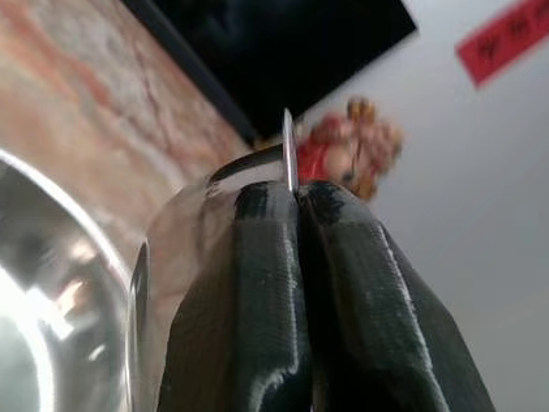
Q1. What's the distance from my viewpoint to the point at (127, 77)? Answer in centimeters.
A1. 57.4cm

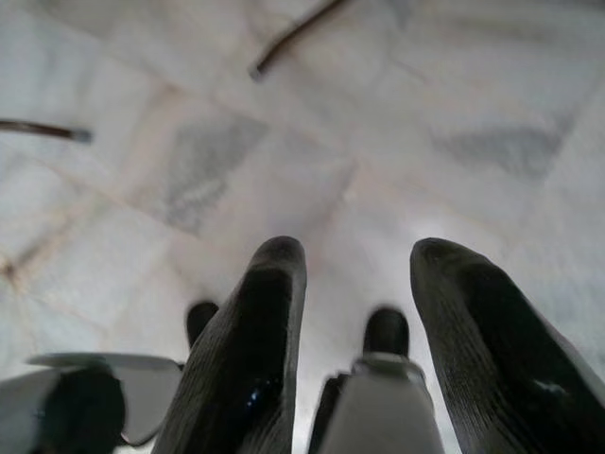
Q2. What's the distance from my viewpoint to the point at (181, 243)? Answer in centimeters.
A2. 70.6cm

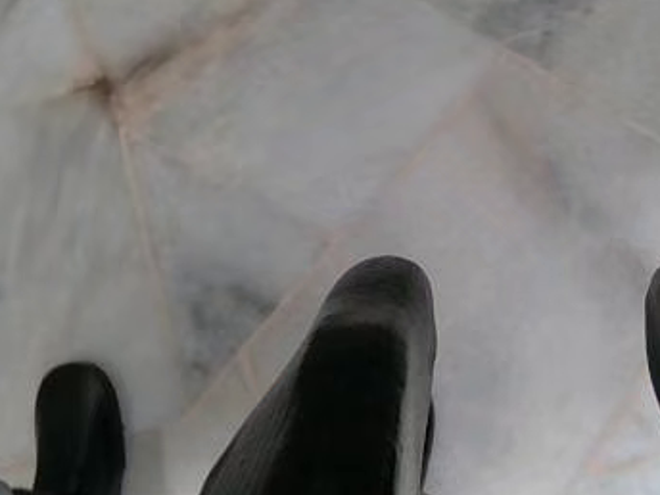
Q3. What's the distance from my viewpoint to the point at (499, 330)? Answer in centimeters.
A3. 64.4cm

